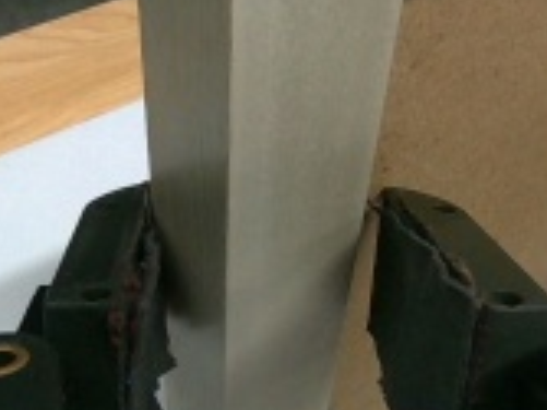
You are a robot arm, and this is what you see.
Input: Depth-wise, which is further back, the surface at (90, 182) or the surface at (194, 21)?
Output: the surface at (90, 182)
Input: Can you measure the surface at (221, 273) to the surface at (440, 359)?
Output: 2.8 cm
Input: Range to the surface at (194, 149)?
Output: 8.4 cm
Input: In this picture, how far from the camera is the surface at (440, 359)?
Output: 8.3 cm
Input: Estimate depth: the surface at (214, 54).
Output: 7.5 cm
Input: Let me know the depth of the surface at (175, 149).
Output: 8.8 cm
